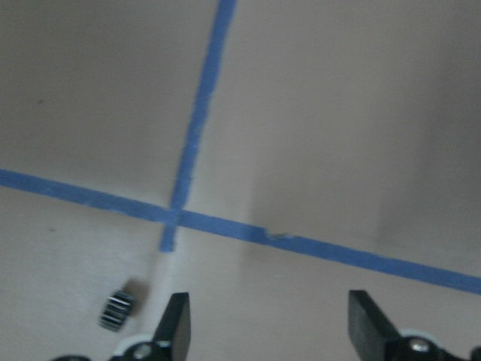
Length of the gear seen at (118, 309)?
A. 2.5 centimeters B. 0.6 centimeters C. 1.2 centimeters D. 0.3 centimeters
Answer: A.
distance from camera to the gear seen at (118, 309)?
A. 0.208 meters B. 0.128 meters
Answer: A.
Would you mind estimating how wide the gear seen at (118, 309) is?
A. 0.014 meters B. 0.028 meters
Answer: A.
